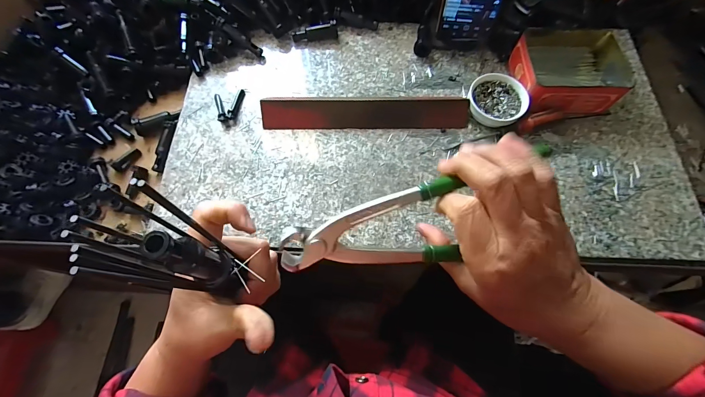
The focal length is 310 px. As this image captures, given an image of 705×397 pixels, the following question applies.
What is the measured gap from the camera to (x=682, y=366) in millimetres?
194

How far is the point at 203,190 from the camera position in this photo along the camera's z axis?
0.371 m

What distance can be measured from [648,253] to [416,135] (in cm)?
29.2

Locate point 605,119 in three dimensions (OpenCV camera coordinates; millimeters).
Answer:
(339, -105, 416)

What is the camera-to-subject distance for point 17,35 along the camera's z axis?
414 millimetres

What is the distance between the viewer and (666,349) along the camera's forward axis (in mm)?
200

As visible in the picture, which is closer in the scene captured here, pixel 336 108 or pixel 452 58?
pixel 336 108

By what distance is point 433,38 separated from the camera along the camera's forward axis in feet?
1.463

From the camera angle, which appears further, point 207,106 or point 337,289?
point 337,289

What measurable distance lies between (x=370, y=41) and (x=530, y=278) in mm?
405

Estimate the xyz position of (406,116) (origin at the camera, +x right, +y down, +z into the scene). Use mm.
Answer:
(69, -104, 397)

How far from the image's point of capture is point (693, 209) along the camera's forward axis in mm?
366

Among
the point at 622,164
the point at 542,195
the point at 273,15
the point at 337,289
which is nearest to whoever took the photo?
the point at 542,195

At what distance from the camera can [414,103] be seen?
1.274 ft

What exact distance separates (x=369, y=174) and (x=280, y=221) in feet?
0.397

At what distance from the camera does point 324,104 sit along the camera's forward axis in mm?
393

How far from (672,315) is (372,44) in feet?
1.463

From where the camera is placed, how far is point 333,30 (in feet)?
1.497

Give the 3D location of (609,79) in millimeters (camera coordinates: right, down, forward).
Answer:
(343, -159, 416)

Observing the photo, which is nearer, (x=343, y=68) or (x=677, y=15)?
(x=343, y=68)

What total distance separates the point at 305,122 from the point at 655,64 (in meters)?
0.571

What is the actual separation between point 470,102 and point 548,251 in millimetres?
256

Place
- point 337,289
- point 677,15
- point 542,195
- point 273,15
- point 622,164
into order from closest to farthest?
1. point 542,195
2. point 622,164
3. point 273,15
4. point 677,15
5. point 337,289
